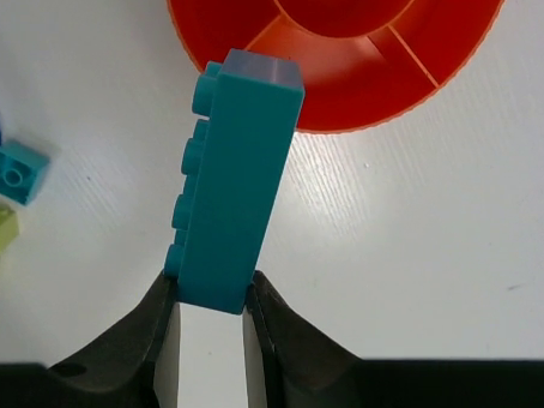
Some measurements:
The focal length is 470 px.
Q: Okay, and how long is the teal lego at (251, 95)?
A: The object referred to as the teal lego at (251, 95) is roughly 70 millimeters long.
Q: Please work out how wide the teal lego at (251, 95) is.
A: The span of the teal lego at (251, 95) from edge to edge is 25 millimeters.
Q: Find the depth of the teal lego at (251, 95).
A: Along the camera's viewing axis, the teal lego at (251, 95) is 107 millimeters out.
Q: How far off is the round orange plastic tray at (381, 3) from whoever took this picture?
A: The scene depth at the round orange plastic tray at (381, 3) is 203 millimeters.
